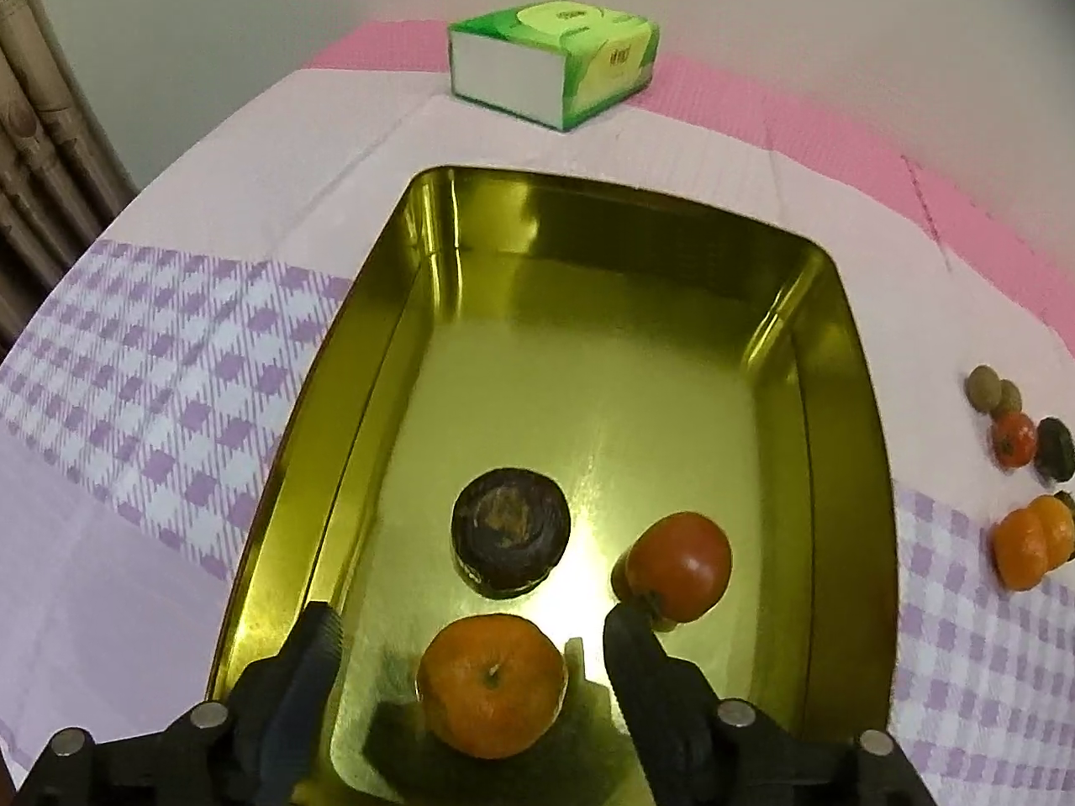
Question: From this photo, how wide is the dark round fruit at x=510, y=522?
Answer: Around 3.5 cm across.

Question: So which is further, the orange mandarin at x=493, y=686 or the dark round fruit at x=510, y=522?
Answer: Looks like the dark round fruit.

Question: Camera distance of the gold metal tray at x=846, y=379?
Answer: Approximately 14.8 cm.

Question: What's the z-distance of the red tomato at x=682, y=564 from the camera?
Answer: 13.5 cm.

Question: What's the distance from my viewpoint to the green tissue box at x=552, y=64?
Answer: It's 23.2 cm away.

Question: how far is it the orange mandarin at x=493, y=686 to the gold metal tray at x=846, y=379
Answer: ~15.8 cm

